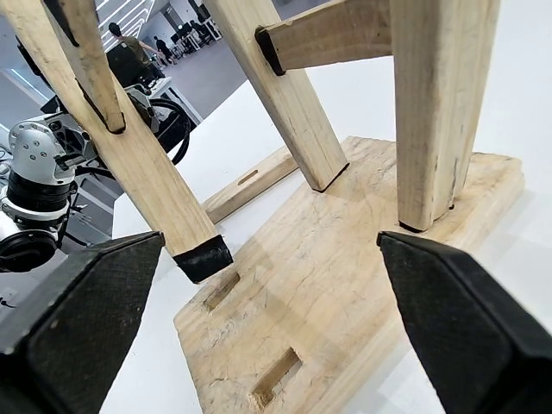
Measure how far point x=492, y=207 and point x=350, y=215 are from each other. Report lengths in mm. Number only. 81
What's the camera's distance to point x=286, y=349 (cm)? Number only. 15.5
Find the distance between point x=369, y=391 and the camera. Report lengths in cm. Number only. 14.8
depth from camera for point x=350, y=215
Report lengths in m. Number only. 0.194
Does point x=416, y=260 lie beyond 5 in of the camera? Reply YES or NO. NO
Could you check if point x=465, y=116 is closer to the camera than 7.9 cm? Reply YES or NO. NO
